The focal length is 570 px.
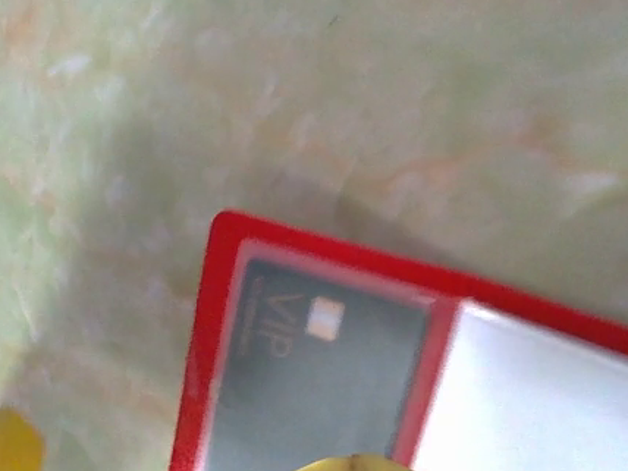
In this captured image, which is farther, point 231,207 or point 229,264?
point 231,207

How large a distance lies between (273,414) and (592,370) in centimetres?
8.8

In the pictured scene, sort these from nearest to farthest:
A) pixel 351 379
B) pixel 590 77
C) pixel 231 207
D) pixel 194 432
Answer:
1. pixel 590 77
2. pixel 351 379
3. pixel 194 432
4. pixel 231 207

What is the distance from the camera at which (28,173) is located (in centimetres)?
26.8

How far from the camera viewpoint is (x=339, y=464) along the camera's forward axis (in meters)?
0.085

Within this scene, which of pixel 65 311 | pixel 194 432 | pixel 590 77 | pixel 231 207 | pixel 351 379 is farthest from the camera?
pixel 65 311

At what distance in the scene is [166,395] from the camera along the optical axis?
8.50 inches

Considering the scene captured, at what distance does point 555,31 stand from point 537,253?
0.055 metres

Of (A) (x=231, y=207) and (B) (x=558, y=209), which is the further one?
(A) (x=231, y=207)

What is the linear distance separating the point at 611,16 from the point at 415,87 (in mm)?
51

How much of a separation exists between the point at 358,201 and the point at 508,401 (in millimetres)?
70

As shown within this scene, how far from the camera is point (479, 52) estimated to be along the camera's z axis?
0.150 metres

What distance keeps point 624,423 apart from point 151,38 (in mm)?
201

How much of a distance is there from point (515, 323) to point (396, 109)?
0.068 m

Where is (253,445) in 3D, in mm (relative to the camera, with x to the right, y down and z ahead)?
(-18, 63, 169)

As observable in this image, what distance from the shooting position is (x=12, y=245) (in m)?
0.276

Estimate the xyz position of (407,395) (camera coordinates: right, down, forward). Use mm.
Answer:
(25, 43, 151)

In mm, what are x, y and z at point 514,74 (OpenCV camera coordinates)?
(51, -41, 145)

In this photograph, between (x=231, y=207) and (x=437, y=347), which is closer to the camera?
(x=437, y=347)

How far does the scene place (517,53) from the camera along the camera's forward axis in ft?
0.473

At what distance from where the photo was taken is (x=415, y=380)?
0.150m

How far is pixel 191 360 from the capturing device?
0.176 metres

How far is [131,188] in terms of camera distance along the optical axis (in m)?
0.228
